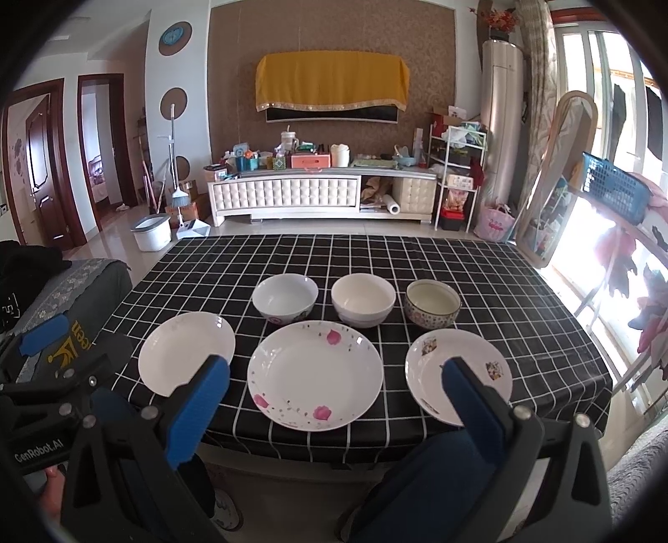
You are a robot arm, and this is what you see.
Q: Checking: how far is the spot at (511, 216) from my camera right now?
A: about 5.3 feet
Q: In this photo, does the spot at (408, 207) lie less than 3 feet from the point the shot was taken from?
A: no
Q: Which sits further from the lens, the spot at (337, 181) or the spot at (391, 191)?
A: the spot at (391, 191)
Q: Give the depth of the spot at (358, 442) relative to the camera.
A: about 0.9 feet
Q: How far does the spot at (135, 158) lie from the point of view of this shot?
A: about 7.8 feet
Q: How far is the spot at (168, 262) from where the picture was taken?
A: about 2.0 feet
